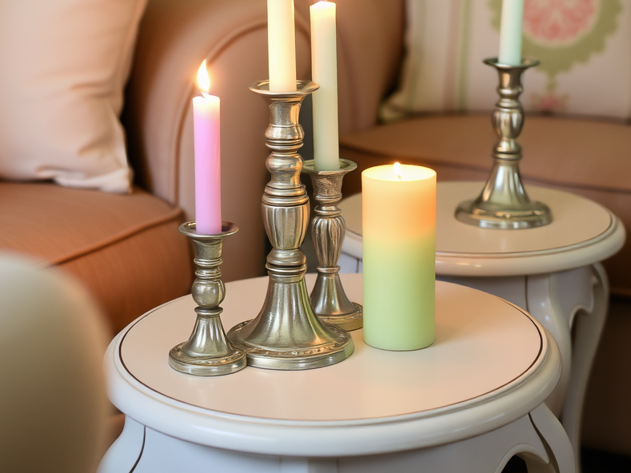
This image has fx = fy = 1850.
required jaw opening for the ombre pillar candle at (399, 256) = 0.2 ft
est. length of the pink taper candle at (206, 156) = 0.5 ft
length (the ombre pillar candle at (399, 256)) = 0.5 ft
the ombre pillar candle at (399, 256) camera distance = 5.2 ft
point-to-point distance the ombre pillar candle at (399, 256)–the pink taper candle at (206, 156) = 0.6 ft
